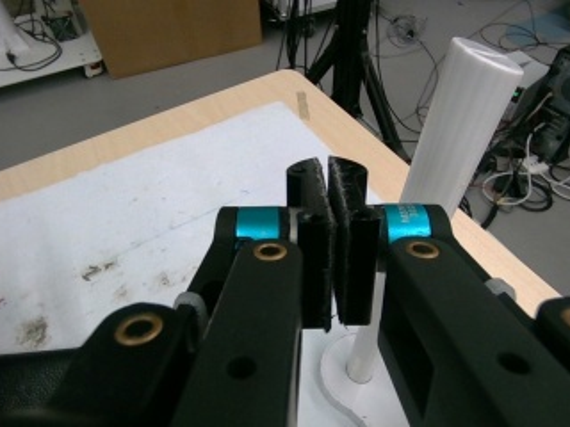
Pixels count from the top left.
> Tell me how far into the scene the spot at pixel column 569, row 82 sits, measured from the camera.
[A] 508 cm [B] 243 cm [C] 56 cm [D] 117 cm
[D]
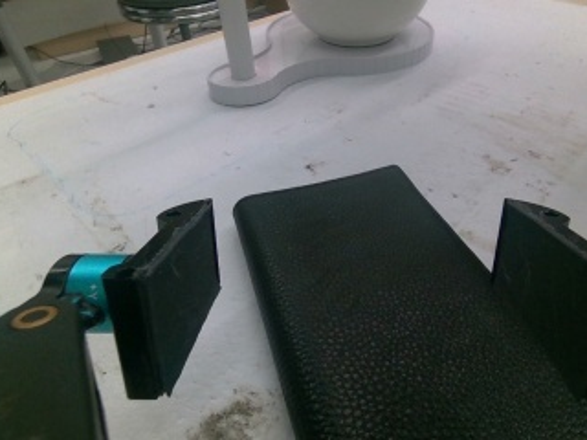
> Tell me how far into the scene the spot at pixel column 406, row 46 sits, measured from the camera.
[A] 59 cm [B] 36 cm
[B]
